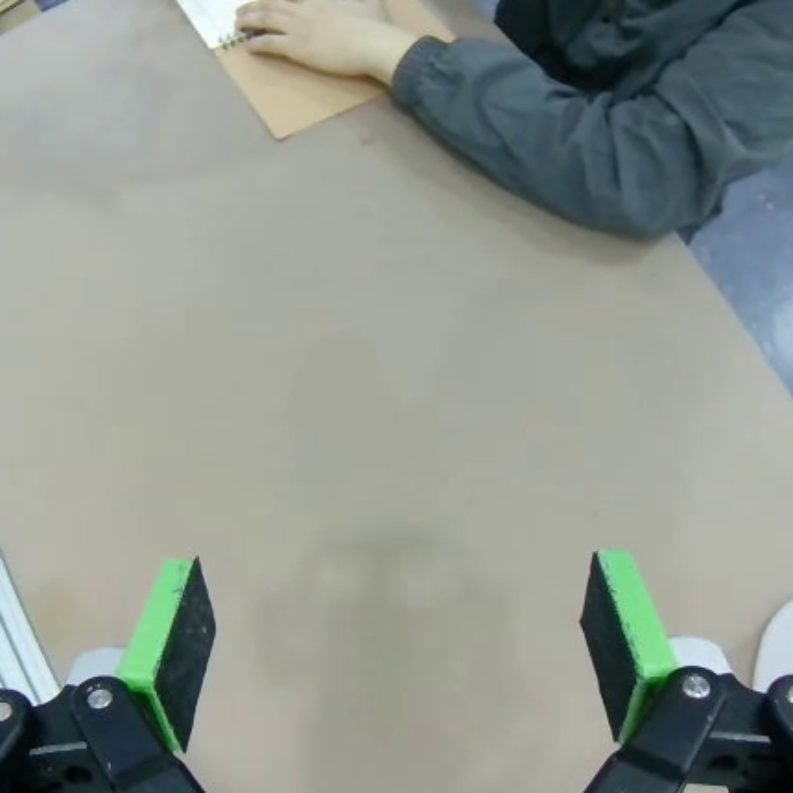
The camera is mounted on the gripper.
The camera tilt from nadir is 17 degrees.
